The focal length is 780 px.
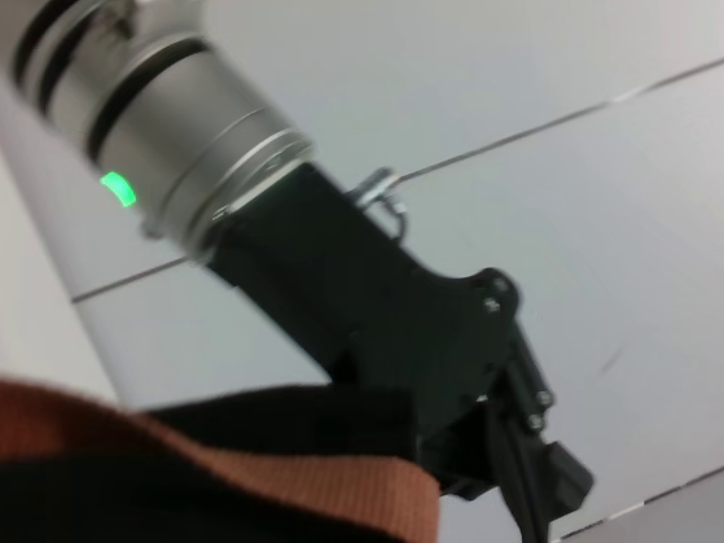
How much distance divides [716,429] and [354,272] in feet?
2.097

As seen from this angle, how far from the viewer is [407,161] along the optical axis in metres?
0.668

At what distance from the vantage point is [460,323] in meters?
0.245

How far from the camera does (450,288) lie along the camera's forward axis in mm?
246

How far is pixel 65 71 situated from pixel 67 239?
0.457 meters

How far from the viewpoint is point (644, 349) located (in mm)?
727

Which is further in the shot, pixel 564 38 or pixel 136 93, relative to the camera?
pixel 564 38

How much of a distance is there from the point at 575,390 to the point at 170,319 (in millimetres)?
373

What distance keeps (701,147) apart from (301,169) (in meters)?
0.563

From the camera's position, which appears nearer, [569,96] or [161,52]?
[161,52]

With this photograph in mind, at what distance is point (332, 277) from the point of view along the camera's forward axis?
9.26 inches

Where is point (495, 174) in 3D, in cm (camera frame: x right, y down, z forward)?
(11.6, -8.4, 67.8)

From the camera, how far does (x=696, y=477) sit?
0.762 meters

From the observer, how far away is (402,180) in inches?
26.33

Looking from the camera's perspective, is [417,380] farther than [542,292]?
No

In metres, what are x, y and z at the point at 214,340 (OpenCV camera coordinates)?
(-0.127, 0.059, 0.679)

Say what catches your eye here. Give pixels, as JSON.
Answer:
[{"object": "orange strap", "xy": [222, 465]}]

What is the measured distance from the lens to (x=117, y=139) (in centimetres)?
22.2
